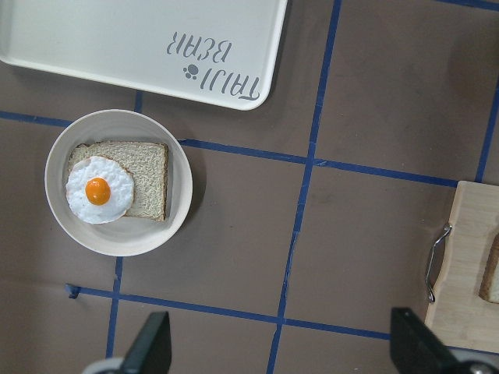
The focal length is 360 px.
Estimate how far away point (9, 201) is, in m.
0.516
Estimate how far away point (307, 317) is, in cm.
53.2
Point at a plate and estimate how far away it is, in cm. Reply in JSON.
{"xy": [127, 237], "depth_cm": 51.3}
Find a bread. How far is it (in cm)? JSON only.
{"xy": [144, 159], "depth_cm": 48.7}
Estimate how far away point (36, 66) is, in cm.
48.4
